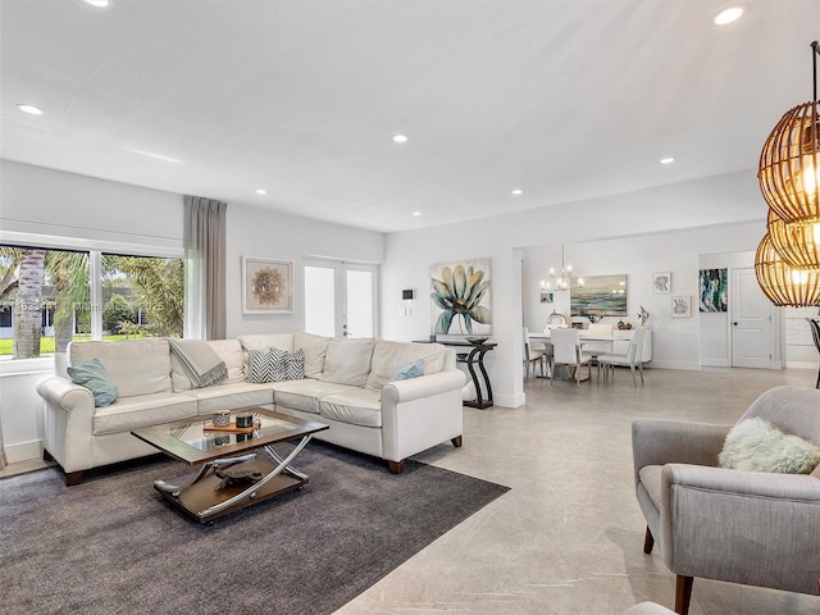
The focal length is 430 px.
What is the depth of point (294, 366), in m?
4.820
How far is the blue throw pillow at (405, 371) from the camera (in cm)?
371.7
